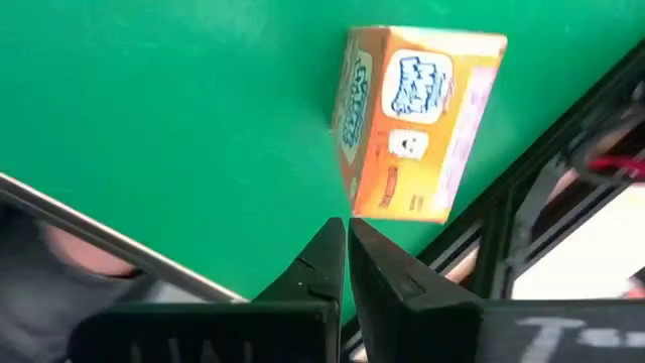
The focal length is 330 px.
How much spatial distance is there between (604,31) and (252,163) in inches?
10.24

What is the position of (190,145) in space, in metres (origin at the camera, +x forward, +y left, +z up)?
(0.247, 0.098, 0.025)

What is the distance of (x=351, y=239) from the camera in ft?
0.30

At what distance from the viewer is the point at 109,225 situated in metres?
0.27

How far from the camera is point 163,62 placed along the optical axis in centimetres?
22.2

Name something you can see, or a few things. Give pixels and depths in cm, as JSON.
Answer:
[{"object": "orange cereal box", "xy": [418, 121], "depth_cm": 11.4}, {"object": "black frame rail", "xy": [544, 192], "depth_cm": 24.4}]

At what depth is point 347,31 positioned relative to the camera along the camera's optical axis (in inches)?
8.49

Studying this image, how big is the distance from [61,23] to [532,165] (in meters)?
0.34

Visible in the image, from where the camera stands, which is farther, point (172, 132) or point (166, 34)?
point (172, 132)

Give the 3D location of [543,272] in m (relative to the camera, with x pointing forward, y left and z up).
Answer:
(0.285, -0.196, -0.082)

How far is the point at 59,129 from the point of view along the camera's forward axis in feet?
0.79

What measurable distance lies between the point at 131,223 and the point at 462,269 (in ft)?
0.93

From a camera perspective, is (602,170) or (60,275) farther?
(60,275)

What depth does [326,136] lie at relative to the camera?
24.5 centimetres

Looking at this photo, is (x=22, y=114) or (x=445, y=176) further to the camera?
(x=22, y=114)

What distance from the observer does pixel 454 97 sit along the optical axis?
4.39 inches

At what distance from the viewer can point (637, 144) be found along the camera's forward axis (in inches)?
9.18

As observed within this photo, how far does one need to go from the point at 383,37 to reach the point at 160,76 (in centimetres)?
17.6
